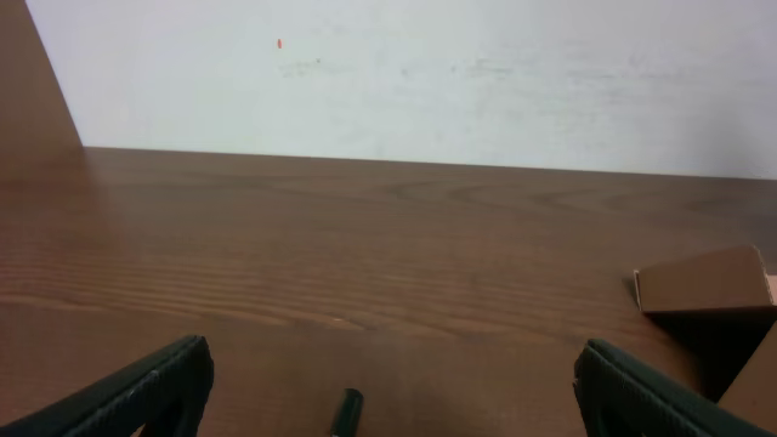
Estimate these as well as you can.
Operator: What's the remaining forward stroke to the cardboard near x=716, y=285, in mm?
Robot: 142 mm.
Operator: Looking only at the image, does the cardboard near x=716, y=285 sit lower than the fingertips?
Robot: No.
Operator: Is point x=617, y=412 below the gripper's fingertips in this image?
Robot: Yes.
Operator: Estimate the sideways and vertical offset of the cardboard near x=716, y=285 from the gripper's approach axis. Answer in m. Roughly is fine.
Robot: 0.21 m to the right and 0.08 m down.
